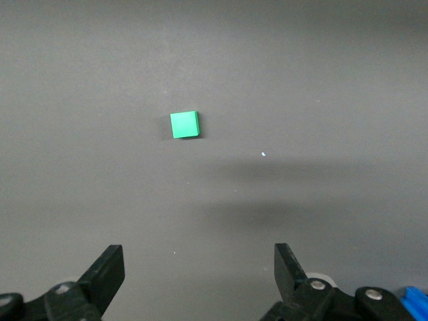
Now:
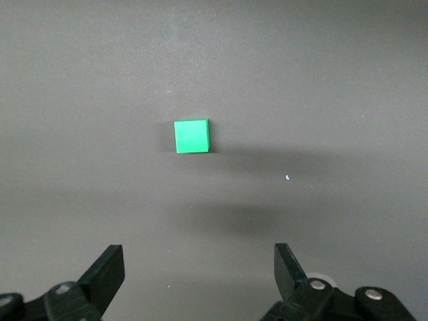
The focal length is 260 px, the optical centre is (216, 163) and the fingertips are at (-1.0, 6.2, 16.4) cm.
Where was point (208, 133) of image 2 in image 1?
[197, 121]
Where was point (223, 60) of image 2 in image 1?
[206, 65]
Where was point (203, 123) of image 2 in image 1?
[193, 113]
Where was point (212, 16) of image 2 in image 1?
[194, 32]
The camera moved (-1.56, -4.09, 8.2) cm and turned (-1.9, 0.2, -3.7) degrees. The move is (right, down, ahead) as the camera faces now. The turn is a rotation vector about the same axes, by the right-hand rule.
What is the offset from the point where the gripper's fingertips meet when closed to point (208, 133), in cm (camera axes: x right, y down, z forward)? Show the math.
In image 1: (197, 121)
Lens distortion: small
With the camera's turn undone = (197, 121) rotated by (1.9, -0.2, 3.7) degrees = (199, 111)
Shift in y = 111 − 133 = -22 px
Pixels from centre = 111 − 163 = -52 px
Depth = (focal length × move down − pixels from centre × move ahead) / shift = (260 × (-4.09) − (-52) × 8.2) / (-22) = (-1063.4 − (-426.4)) / (-22) = -637 / (-22) = 29.0 cm
Right of the camera = (x − centre x) × depth / focal length = (208 − 216) × 29.0 / 260 = -0.9 cm
Down from the camera = (y − centre y) × depth / focal length = (133 − 163) × 29.0 / 260 = -3.3 cm
Offset = (right, down, depth) − fingertips = (-0.9, -3.3, 29.0) − (-1.0, 6.2, 16.4) = (0.1, -9.5, 12.6) cm
Would the fingertips close on that exact spot? no
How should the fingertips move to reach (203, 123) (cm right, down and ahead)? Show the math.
In image 1: (193, 113)
Lens distortion: small
With the camera's turn undone = (193, 113) rotated by (1.9, -0.2, 3.7) degrees = (195, 103)
Shift in y = 103 − 123 = -20 px
Pixels from centre = 103 − 163 = -60 px
Depth = (focal length × move down − pixels from centre × move ahead) / shift = (260 × (-4.09) − (-60) × 8.2) / (-20) = (-1063.4 − (-492)) / (-20) = -571.4 / (-20) = 28.6 cm
Right of the camera = (x − centre x) × depth / focal length = (203 − 216) × 28.6 / 260 = -1.4 cm
Down from the camera = (y − centre y) × depth / focal length = (123 − 163) × 28.6 / 260 = -4.4 cm
Offset = (right, down, depth) − fingertips = (-1.4, -4.4, 28.6) − (-1.0, 6.2, 16.4) = (-0.4, -10.6, 12.2) cm
Would the fingertips close on that exact spot? no
